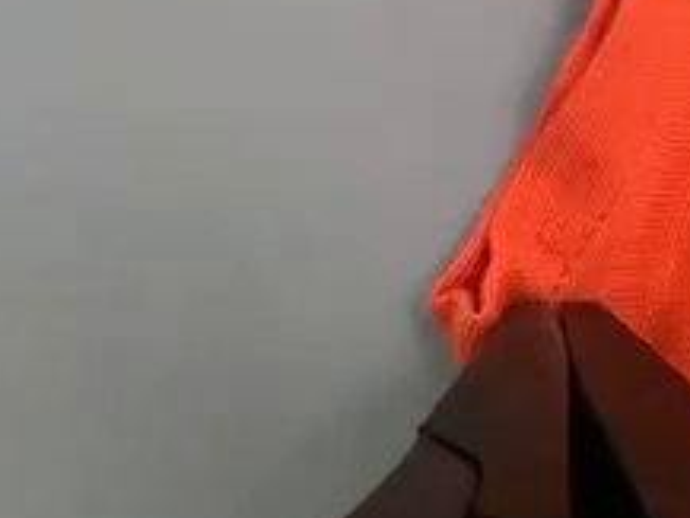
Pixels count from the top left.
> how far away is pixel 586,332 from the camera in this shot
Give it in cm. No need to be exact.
10 cm
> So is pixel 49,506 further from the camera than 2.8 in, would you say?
yes
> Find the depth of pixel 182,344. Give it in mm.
119 mm
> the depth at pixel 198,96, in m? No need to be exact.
0.12 m
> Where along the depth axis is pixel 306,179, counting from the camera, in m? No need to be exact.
0.12 m
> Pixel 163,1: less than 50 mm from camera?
no
